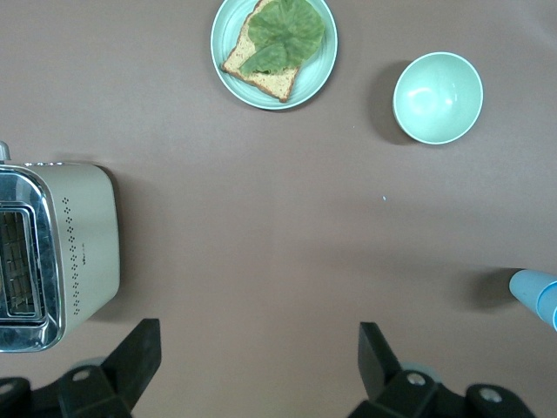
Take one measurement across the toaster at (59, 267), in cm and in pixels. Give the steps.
Actual span ≈ 25.3 cm
Opposite edges: (59, 162), (59, 340)
Span in pixels = 340 − 162 = 178 px
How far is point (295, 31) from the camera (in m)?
0.516
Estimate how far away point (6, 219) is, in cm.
43.3
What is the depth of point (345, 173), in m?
0.579
